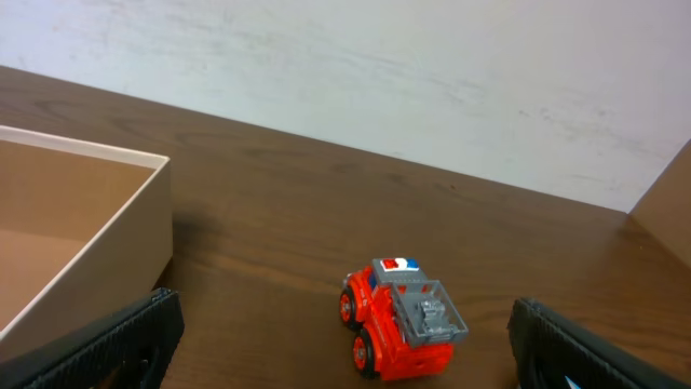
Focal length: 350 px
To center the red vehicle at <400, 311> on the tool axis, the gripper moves 3.8 cm to the right and 9.8 cm down.
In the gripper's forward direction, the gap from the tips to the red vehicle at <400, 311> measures 10.8 cm.
